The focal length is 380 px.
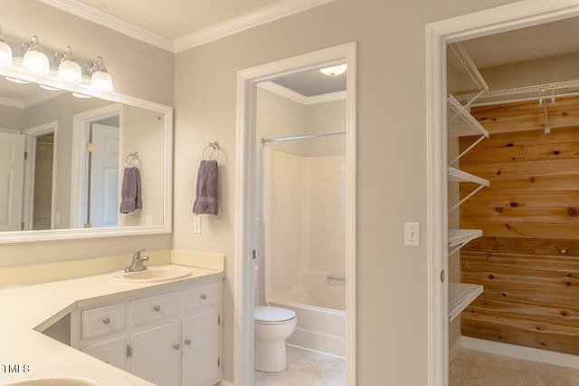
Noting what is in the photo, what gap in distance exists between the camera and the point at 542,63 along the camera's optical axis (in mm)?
3215

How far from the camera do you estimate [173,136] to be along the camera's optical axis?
9.67 feet

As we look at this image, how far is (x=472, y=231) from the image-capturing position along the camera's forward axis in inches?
103

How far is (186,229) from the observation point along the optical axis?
2.85m

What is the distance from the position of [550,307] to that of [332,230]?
2.06m

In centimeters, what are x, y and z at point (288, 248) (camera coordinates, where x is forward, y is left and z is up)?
(401, 1, -59)

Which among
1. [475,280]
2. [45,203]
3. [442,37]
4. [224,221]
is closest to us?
[442,37]

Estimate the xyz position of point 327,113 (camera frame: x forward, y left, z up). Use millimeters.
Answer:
(4254, -433, 891)

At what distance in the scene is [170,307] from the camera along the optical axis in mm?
2262

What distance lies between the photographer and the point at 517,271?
3.36 m

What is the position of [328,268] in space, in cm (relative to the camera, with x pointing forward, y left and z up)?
(414, -43, -83)

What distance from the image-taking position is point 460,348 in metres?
3.49

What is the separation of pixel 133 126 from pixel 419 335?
2.25 meters

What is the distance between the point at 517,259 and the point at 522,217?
380mm

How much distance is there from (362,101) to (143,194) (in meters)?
1.69

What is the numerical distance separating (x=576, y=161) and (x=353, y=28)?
2.36 metres

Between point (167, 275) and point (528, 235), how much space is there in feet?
9.97

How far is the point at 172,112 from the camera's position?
2938mm

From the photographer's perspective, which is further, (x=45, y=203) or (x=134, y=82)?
(x=134, y=82)

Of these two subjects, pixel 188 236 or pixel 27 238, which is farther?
pixel 188 236

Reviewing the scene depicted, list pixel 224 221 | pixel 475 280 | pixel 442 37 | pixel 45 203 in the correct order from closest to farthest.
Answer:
pixel 442 37
pixel 45 203
pixel 224 221
pixel 475 280

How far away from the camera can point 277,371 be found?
116 inches

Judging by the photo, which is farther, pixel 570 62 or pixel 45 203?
pixel 570 62
